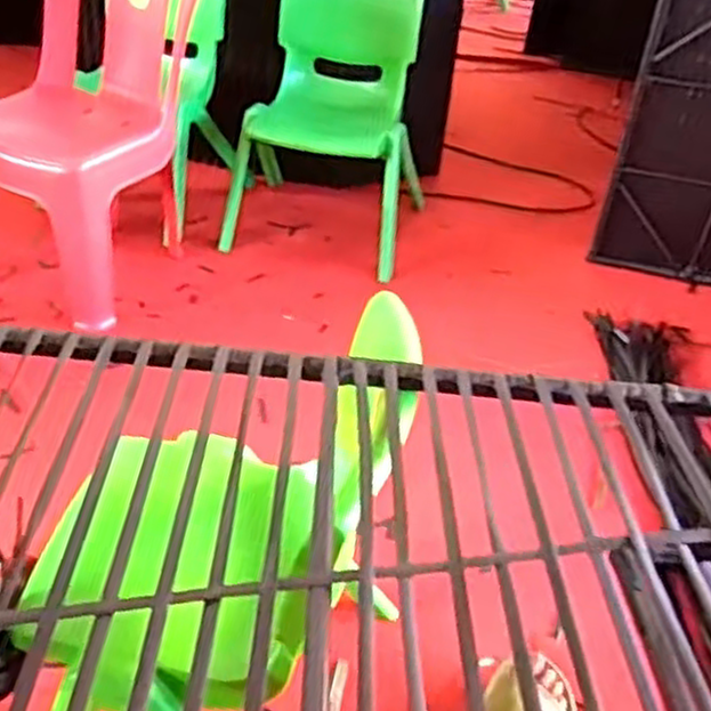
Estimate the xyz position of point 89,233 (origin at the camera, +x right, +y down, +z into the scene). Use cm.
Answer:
(-44.8, -20.6, 138.5)

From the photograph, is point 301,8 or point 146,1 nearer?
point 146,1

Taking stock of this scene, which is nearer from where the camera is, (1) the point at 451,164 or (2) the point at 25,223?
(2) the point at 25,223

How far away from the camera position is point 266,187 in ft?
6.433

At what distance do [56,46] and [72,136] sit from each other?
0.167 metres

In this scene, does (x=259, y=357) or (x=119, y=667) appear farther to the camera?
(x=119, y=667)

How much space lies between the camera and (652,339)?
156.8cm

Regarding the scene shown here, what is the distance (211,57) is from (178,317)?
61.0 centimetres

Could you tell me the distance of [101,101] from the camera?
1.600 meters

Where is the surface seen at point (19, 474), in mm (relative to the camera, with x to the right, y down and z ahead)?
(-364, 128, 889)

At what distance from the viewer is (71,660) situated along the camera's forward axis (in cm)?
71.1

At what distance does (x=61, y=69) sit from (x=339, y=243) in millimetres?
653

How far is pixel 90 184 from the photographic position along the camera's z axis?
134.5 centimetres

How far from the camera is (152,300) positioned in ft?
5.221

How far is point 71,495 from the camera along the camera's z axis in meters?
0.847

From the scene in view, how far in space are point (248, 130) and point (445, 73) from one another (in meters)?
0.540

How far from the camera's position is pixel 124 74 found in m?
1.573

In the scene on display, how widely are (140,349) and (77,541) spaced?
30.6 centimetres

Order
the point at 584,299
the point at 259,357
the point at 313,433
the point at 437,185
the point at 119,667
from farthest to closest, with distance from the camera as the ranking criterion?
the point at 437,185, the point at 584,299, the point at 313,433, the point at 119,667, the point at 259,357

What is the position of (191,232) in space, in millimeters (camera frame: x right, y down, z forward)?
(-349, -262, 1762)

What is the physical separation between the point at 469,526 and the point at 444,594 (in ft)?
0.293

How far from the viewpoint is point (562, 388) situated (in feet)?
2.087

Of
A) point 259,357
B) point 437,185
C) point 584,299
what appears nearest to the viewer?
point 259,357
